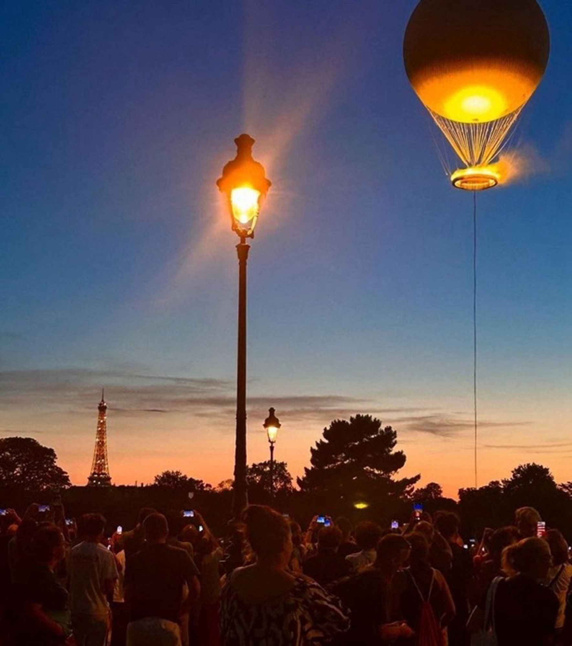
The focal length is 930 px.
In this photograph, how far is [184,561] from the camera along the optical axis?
25.7ft

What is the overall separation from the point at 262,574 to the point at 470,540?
779 inches

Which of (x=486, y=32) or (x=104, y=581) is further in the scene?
(x=486, y=32)

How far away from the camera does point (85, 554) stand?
9.49 metres

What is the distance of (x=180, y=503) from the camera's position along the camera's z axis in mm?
45688

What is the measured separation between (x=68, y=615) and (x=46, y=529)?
687mm

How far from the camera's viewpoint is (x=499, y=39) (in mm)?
19062

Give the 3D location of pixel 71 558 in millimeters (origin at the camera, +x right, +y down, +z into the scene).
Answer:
(-2214, 2434, 9562)

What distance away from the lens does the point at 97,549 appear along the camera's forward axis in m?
9.52

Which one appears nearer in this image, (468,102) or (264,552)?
(264,552)

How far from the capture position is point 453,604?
24.9ft

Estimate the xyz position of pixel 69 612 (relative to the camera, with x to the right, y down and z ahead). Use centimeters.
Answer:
(-181, 242, 774)

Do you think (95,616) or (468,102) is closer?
(95,616)

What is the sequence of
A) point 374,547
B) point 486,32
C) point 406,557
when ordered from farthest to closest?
point 486,32 > point 374,547 > point 406,557

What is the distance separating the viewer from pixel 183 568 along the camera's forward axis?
7.77 metres

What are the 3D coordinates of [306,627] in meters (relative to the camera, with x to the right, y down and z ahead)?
(0.11, 1.65, 5.01)

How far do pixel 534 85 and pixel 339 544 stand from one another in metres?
13.3

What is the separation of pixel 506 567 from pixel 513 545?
7.0 inches

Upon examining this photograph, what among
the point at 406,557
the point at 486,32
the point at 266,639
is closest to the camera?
the point at 266,639

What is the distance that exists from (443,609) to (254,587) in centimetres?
288

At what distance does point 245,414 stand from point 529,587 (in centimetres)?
471

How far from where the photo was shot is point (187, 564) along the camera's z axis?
7.83 m

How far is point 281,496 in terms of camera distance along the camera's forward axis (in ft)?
222
